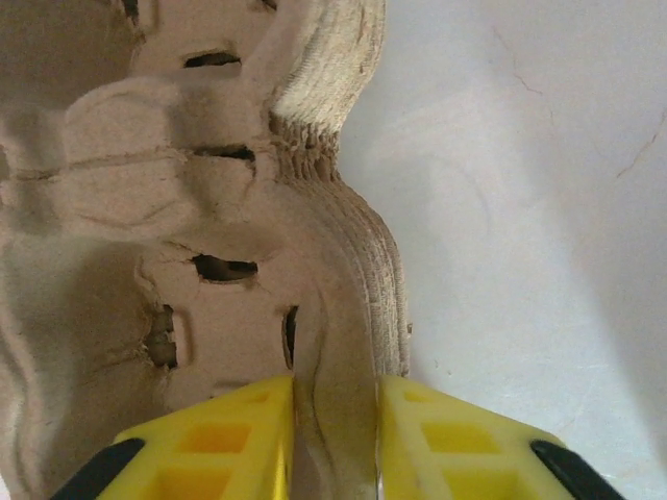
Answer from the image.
Question: Say whether the point at <583, 153> sits closer to the lens than the point at <273, 66> does.
Answer: No.

Question: Could you work out the distance between the point at <559, 433> and the point at <583, 153>? Reply in plain English.
Answer: I get 0.121 metres.

Question: If I'm looking through this camera, how far away is the point at <493, 74>? Reply in plain English.
Answer: Estimated at 0.162 metres.

Question: depth of the point at <353, 179>
Reply in plain English.
Answer: I'd say 0.175 metres.

